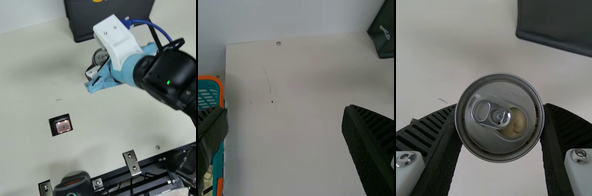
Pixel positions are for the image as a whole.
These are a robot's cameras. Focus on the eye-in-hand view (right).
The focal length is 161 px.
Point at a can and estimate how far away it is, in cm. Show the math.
Pixel: (520, 98)
Edge pixels: (480, 78), (520, 158)
Size in the image = √((520 - 480)² + (158 - 78)²) = 89 px
Physical size ≈ 5.4 cm
Depth = focal length × physical size / size in the image = 161 × 5.4 / 89 = 9.8 cm
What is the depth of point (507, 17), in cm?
40.6
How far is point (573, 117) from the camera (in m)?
0.096
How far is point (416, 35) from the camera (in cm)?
39.4
